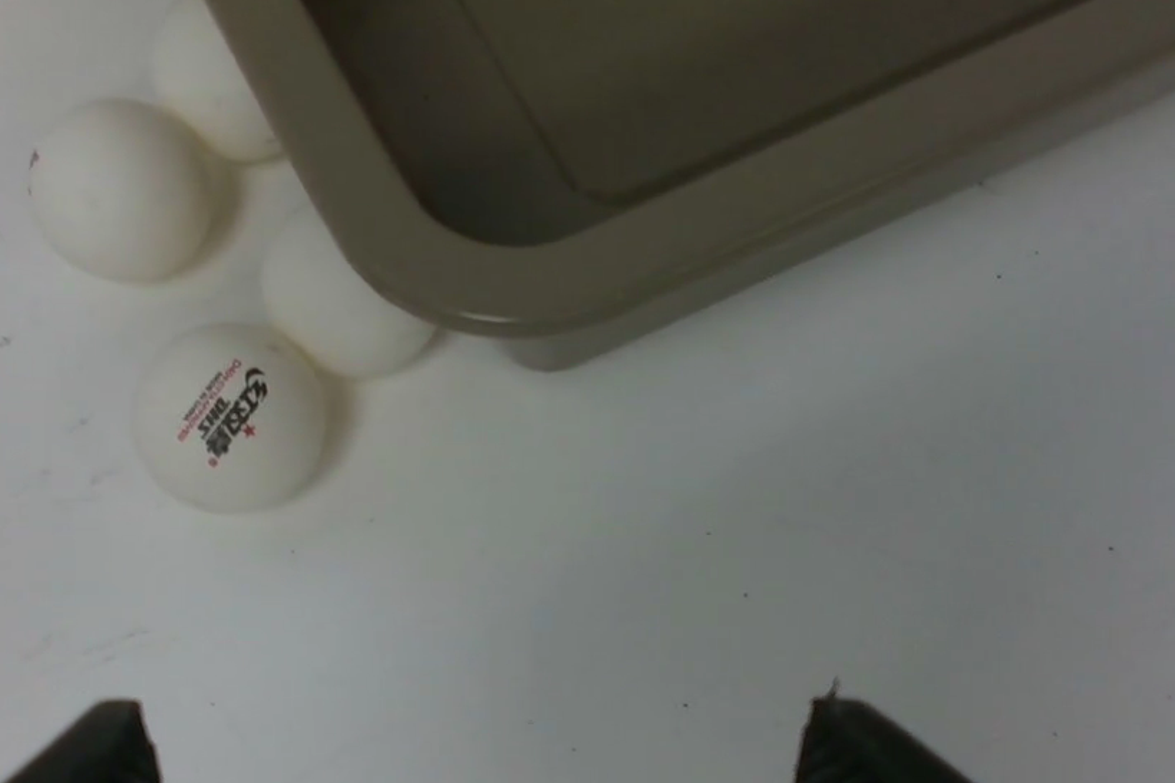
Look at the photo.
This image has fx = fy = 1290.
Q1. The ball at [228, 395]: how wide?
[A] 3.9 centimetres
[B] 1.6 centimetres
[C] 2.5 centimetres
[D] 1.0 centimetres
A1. A

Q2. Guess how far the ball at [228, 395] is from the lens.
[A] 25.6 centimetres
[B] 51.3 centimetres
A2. A

